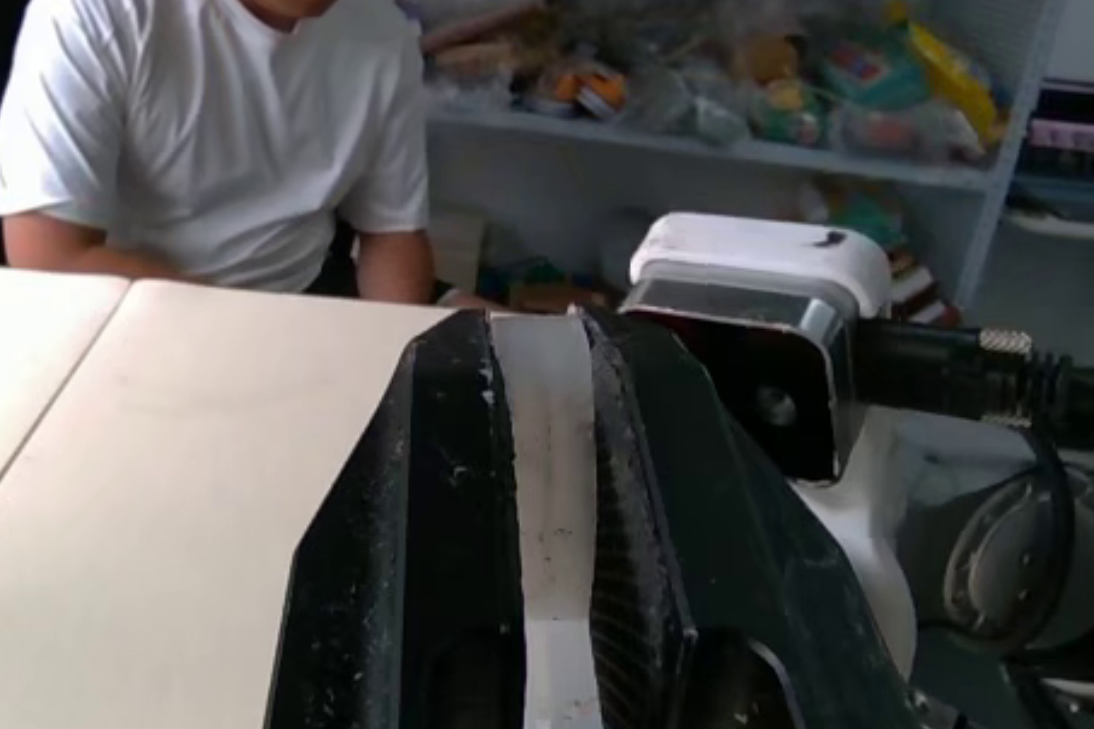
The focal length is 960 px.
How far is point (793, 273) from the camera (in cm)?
16.4
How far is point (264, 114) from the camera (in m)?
1.013
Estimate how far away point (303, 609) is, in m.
0.063
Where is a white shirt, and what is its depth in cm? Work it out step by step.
Location: (206, 124)
Edge pixels: (18, 38), (425, 168)
Apparent size = √((425 − 18)² + (168 − 38)²) = 427 px
Actual size ≈ 46.4 cm
Distance from the camera = focal length × actual size ÷ apparent size = 960 × 46.4 ÷ 427 = 104.3 cm
